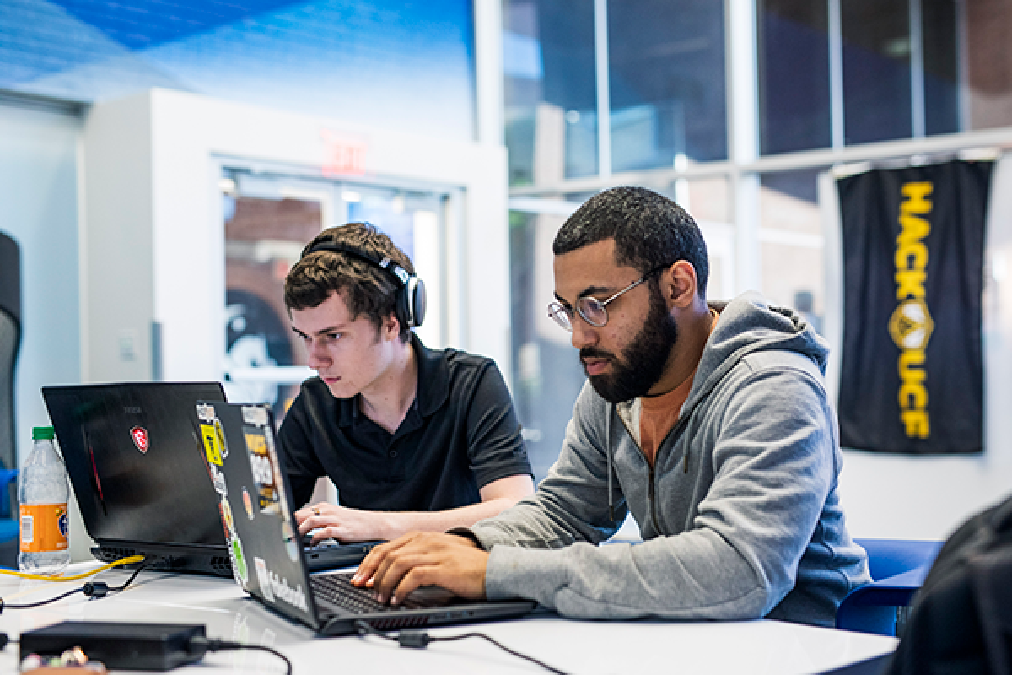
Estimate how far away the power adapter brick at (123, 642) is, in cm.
100.2
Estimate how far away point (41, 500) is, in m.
1.586
